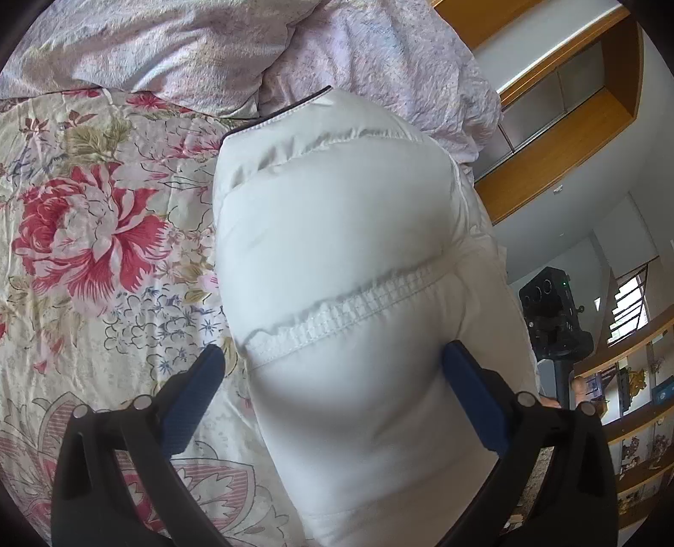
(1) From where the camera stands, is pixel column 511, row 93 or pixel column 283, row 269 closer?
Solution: pixel column 283, row 269
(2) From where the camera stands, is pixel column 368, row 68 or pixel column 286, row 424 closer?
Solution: pixel column 286, row 424
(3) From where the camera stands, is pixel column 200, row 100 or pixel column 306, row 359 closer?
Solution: pixel column 306, row 359
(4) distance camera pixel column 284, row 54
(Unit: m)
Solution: 0.244 meters
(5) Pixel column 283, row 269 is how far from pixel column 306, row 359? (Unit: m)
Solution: 0.040 meters
